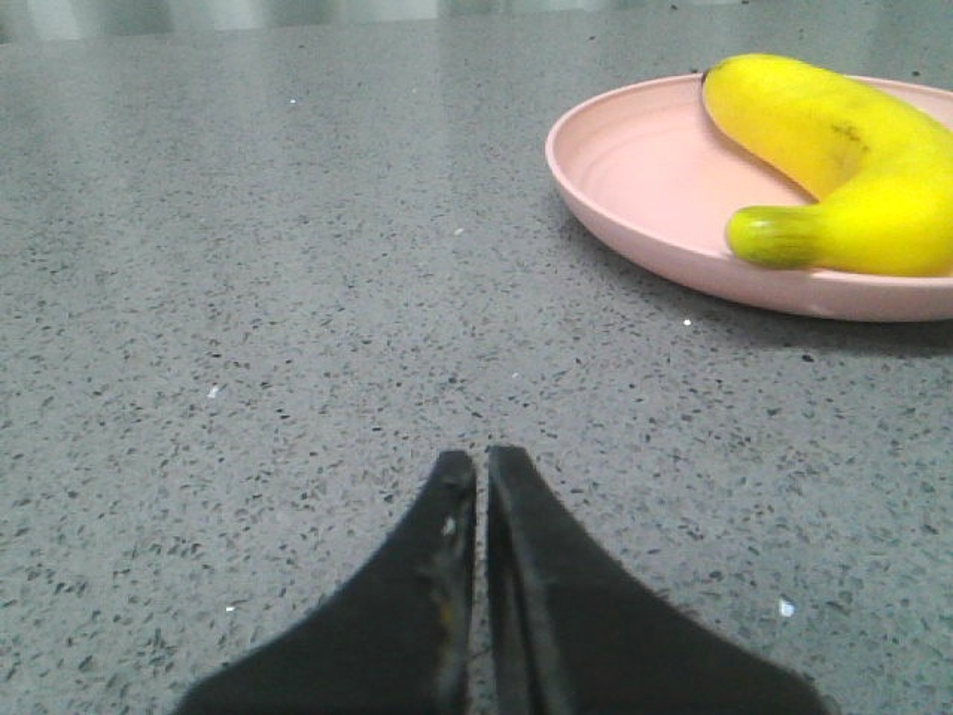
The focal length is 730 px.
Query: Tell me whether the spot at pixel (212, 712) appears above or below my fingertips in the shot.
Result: The spot at pixel (212, 712) appears below the fingertips in the shot.
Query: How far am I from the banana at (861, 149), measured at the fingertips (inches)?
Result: approx 7.9 inches
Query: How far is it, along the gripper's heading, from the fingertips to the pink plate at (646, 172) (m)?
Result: Around 0.228 meters forward.
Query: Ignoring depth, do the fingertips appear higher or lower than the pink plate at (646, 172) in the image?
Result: The fingertips are lower in the image.
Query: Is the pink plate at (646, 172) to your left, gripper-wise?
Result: no
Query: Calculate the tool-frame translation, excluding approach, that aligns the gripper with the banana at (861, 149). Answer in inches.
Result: The in-plane displacement from the gripper axis to the banana at (861, 149) amounts to 5.1 inches right and 1.6 inches up.
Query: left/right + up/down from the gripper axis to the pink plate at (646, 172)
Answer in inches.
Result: It's 3.1 inches right and 0.9 inches up in the gripper's frame.
